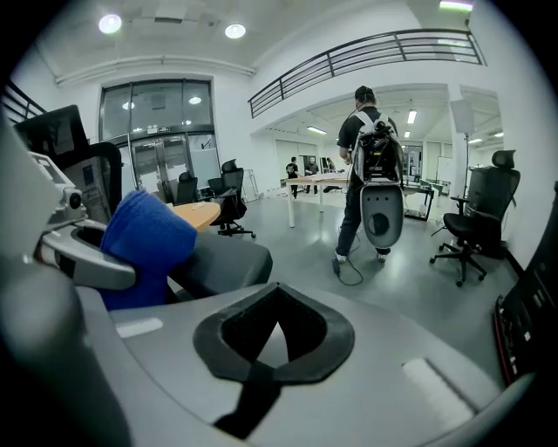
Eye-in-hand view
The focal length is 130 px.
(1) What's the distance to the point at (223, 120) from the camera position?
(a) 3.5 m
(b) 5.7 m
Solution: a
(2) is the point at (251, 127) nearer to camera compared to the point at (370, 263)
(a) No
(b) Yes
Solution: a
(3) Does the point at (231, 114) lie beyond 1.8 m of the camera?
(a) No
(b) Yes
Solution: b
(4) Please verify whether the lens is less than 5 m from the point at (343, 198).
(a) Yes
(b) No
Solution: a
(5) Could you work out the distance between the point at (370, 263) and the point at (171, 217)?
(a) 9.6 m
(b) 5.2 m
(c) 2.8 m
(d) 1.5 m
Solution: d
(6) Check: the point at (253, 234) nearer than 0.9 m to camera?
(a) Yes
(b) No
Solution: b
